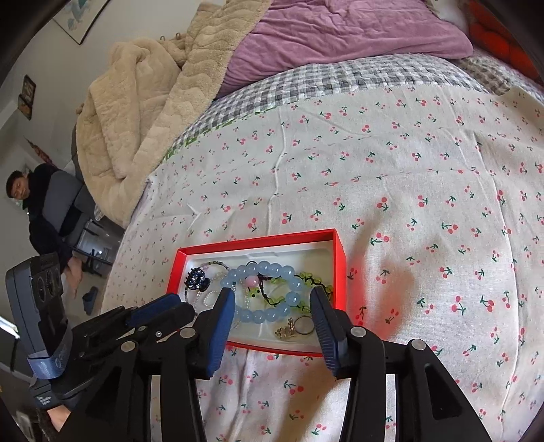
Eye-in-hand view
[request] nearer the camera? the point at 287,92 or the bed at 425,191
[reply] bed at 425,191
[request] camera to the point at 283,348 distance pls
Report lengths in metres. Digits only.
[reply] 0.133
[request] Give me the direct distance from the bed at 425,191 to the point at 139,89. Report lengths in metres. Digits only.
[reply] 0.907
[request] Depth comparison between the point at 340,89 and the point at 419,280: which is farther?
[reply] point at 340,89
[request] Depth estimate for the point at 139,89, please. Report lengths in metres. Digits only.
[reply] 0.516
